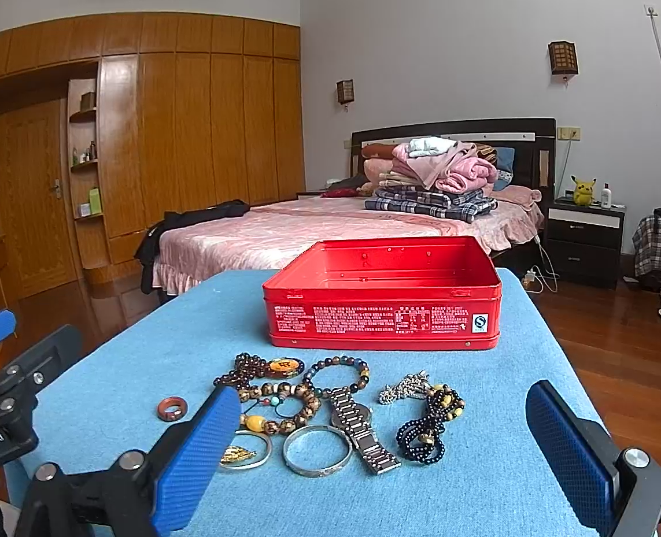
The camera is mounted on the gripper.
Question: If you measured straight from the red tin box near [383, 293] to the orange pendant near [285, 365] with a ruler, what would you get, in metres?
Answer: about 0.117 m

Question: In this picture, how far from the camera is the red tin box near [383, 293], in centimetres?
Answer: about 33.2 cm

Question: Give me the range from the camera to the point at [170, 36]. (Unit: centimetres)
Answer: about 270.0 cm

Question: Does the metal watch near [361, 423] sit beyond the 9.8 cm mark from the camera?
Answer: yes

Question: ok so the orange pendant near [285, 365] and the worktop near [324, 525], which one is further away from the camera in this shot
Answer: the orange pendant

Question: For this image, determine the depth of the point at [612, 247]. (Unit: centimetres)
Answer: about 153.2 cm

